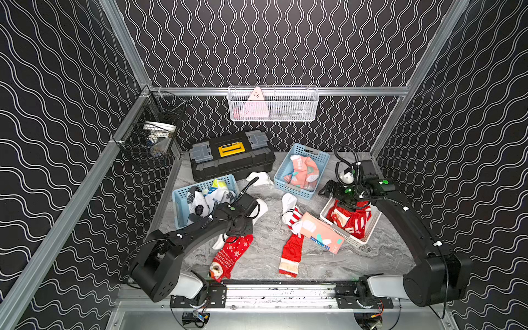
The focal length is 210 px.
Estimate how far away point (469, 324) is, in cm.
66.1
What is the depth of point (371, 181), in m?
0.586
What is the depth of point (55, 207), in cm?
52.8
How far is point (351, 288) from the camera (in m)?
0.772
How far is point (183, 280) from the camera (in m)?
0.542
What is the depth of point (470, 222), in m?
0.646
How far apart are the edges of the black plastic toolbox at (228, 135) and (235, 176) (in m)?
0.211
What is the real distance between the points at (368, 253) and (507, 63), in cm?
73.8
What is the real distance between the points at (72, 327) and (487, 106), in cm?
135.5
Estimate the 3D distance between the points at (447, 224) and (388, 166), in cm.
46.1
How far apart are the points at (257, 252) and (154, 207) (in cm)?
57.2
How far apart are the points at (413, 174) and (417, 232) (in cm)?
57.3
